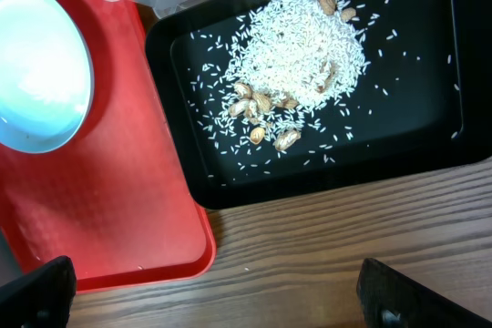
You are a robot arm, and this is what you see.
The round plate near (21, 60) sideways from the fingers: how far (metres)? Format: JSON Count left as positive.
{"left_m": 0.228}
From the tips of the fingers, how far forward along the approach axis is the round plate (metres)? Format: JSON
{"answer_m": 0.285}
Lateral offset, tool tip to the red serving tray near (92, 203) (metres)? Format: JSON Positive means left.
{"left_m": 0.160}
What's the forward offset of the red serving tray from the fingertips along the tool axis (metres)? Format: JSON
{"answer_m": 0.250}
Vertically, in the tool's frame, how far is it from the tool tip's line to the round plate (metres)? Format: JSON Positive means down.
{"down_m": -0.038}
